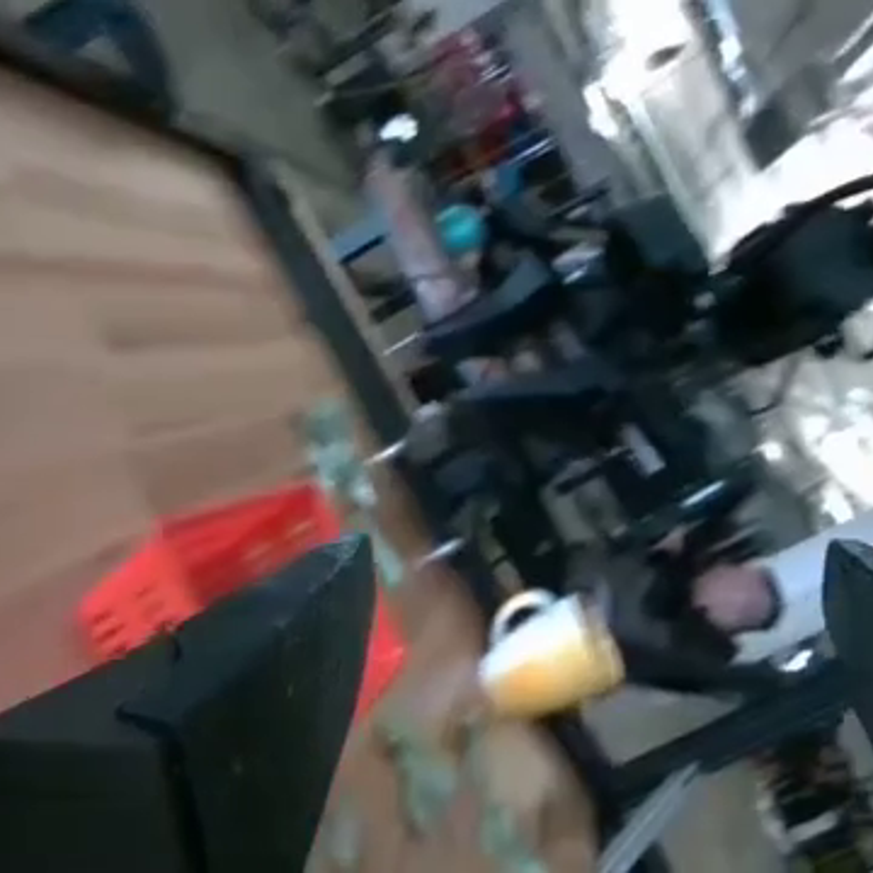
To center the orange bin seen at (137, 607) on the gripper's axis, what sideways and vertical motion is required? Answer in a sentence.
It's 164 millimetres left and 105 millimetres down in the gripper's frame.
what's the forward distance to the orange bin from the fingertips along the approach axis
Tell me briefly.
Approximately 161 millimetres.
